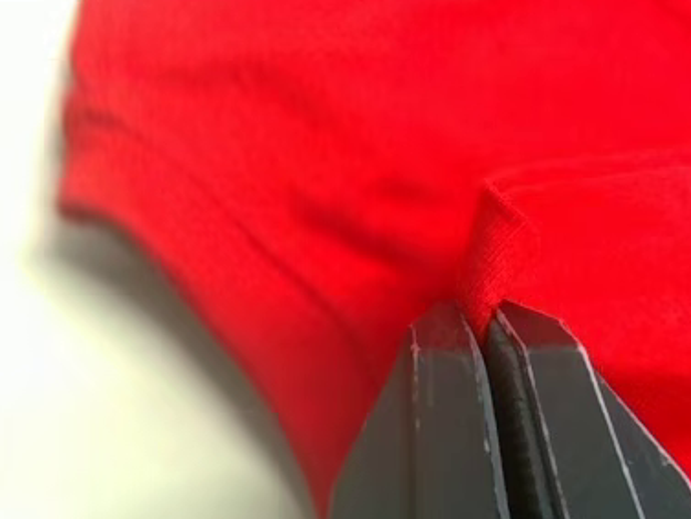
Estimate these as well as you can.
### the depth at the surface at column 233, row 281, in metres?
0.116

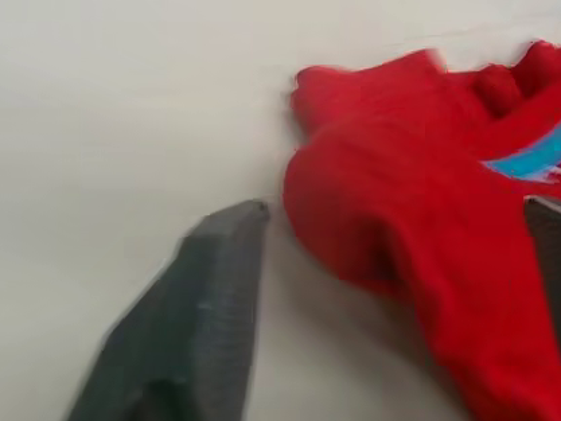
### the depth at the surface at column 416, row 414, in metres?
0.126

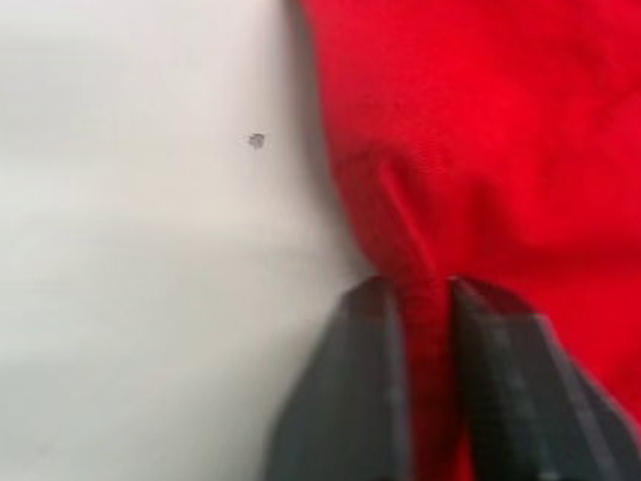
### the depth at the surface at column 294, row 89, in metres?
0.108

